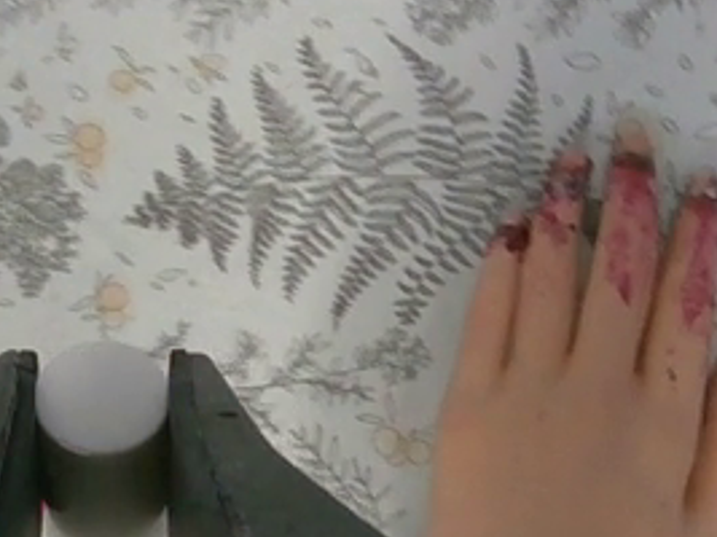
The range from the camera to pixel x=549, y=479 is 336 mm.
The range from the camera to pixel x=675, y=296 is 354 mm.
The range from the camera to pixel x=285, y=124 is 405 mm.
The range from the camera to pixel x=640, y=269 is 356 mm.
